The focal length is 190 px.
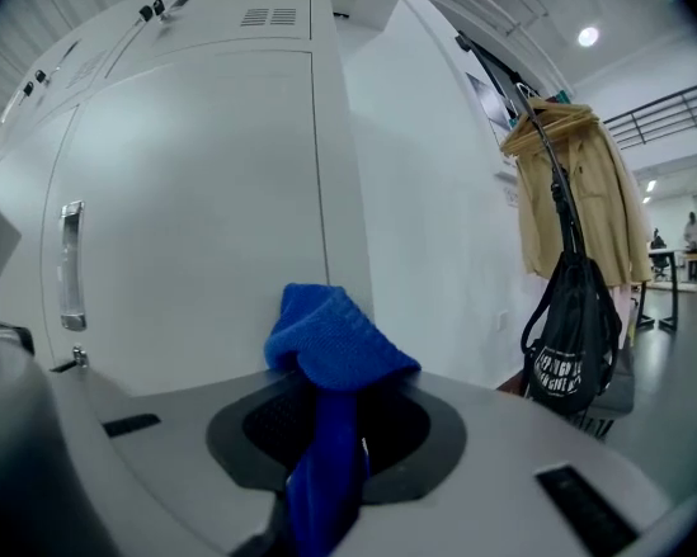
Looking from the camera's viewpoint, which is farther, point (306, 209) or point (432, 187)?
point (432, 187)

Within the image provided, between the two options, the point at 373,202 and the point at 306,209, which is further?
the point at 373,202

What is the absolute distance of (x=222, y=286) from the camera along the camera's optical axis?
0.110m

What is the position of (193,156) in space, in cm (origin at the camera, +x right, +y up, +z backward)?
(-11.1, 8.7, -9.9)

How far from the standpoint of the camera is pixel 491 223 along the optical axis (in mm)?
826

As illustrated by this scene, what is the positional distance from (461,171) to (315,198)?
945mm

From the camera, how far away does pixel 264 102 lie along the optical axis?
112 mm

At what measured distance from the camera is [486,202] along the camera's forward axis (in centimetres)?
81.5

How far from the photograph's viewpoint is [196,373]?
0.104 metres

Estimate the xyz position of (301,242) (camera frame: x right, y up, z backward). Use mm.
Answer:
(-31, 24, -125)

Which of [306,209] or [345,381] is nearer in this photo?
[345,381]

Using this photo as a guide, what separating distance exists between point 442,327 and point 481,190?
699 mm

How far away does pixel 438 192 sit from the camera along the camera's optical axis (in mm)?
704

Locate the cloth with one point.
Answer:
[337,334]

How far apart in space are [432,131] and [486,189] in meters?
0.409

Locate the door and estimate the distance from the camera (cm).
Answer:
[185,207], 10.0 cm

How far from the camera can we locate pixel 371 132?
61.0 cm

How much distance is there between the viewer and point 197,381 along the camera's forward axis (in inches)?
4.10

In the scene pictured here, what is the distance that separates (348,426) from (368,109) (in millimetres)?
915
